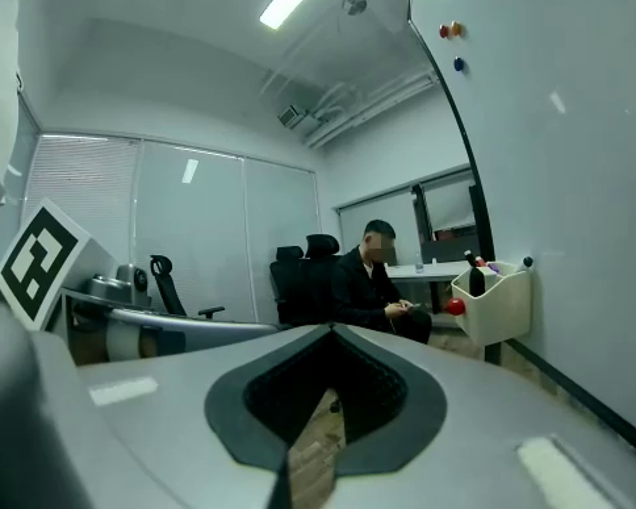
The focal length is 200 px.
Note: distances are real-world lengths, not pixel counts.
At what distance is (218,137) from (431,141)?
251.1 cm

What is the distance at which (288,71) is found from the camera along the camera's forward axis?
1.992 m

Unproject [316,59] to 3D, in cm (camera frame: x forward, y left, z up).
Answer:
(183.1, 7.3, 244.5)

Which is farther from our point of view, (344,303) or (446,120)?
(446,120)

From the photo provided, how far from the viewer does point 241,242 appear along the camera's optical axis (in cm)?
218.7

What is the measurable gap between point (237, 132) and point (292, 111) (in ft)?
2.827

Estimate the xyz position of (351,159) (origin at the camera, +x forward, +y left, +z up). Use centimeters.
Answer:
(270.8, -48.9, 140.3)

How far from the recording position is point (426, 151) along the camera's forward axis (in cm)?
191.0

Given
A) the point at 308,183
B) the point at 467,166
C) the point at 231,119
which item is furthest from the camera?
the point at 308,183

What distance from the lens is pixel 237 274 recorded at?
84.04 inches

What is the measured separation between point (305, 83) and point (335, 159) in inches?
49.86

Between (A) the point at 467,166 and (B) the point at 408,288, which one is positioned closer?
(A) the point at 467,166

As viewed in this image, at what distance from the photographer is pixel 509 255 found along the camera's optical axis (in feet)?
0.864

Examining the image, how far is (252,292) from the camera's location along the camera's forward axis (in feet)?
7.316

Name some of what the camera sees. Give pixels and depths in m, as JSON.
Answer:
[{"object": "box", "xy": [498, 303], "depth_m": 0.225}]

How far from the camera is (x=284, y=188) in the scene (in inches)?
101.90

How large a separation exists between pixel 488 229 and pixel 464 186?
2131 mm

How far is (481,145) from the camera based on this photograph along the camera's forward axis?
272mm
